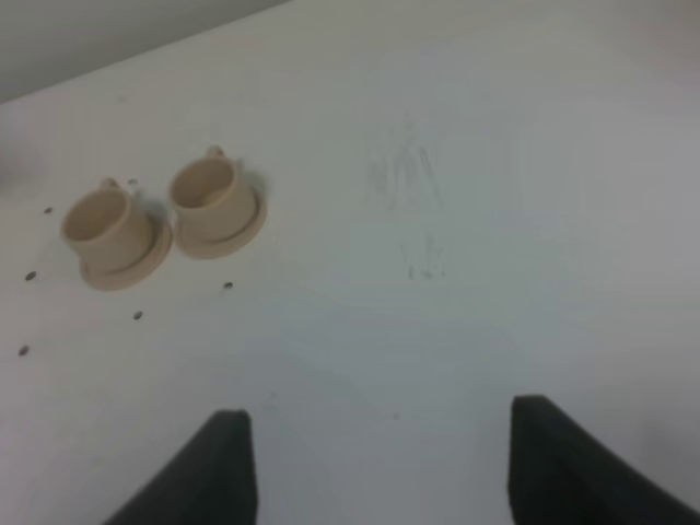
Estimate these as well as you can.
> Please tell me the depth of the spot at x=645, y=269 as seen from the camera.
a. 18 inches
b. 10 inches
a
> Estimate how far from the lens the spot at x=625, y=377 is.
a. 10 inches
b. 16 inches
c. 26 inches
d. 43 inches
b
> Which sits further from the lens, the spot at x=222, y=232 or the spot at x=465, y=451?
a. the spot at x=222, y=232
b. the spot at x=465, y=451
a
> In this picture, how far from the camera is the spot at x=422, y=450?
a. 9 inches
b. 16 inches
b
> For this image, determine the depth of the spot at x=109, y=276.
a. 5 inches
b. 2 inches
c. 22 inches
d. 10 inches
c
